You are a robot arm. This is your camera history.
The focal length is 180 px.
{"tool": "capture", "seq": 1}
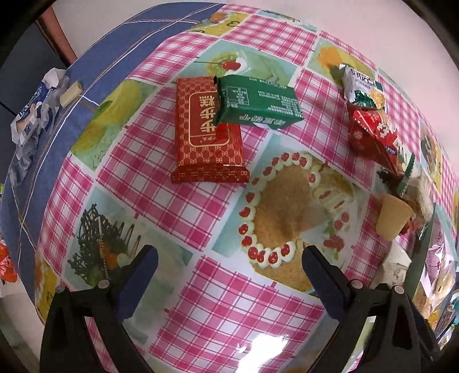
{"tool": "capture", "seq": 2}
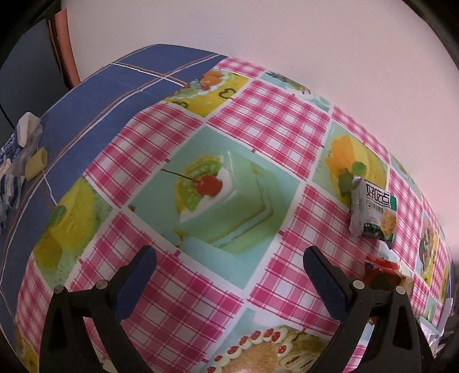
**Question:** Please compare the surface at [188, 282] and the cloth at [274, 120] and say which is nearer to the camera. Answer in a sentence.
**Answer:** I'd say the surface at [188, 282].

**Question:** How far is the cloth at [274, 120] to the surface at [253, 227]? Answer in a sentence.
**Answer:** My estimate is 13.1 cm.

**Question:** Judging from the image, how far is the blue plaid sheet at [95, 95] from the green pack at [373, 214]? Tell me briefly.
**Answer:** Straight line: 40.6 cm.

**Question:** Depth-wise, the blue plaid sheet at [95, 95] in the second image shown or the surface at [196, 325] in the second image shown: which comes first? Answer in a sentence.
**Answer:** The surface at [196, 325] in the second image shown is in front.

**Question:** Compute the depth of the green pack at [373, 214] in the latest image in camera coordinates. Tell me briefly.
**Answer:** Somewhere near 12.9 cm.

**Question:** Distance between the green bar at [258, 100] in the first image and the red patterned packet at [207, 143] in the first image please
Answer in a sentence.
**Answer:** It comes to 5.2 cm.

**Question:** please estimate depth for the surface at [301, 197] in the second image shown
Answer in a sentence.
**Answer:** That's 15.4 cm.

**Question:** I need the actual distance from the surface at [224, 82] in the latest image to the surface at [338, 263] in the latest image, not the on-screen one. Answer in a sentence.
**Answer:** I'd say 26.0 cm.

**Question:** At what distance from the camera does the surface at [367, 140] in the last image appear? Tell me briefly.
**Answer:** Maybe 19.4 cm.

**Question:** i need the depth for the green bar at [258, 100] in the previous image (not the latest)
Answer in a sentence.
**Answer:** That's 11.7 cm.

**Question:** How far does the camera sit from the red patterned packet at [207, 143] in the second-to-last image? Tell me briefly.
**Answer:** 13.0 cm from the camera.

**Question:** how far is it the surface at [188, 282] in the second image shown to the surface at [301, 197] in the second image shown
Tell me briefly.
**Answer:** approx 12.1 cm

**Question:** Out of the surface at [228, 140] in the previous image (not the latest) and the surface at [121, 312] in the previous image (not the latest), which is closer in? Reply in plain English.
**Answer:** Should be the surface at [121, 312] in the previous image (not the latest).

